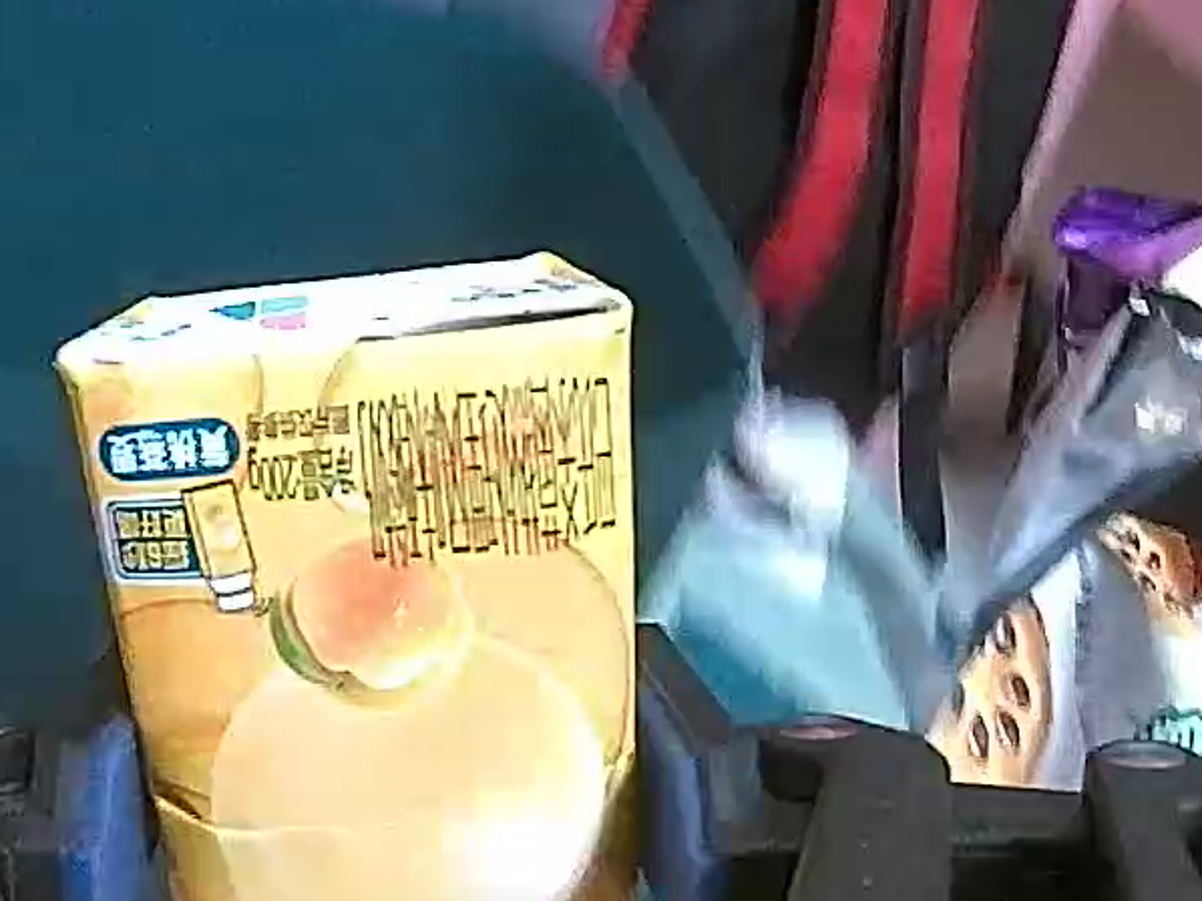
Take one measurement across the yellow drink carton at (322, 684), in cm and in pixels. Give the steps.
Physical size: about 3.7 cm
Opposite edges: (130, 701), (631, 658)
Apparent size = sqrt((631 - 130)^2 + (701 - 658)^2) = 503 px
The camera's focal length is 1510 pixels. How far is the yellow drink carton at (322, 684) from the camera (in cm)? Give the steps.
Distance from the camera = focal length * physical size / apparent size = 1510 * 3.7 / 503 = 11.1 cm
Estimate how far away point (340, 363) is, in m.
0.102
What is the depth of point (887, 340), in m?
0.777
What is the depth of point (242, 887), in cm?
10.8
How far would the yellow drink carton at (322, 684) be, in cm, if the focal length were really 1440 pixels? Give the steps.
Distance from the camera = focal length * physical size / apparent size = 1440 * 3.7 / 503 = 10.6 cm
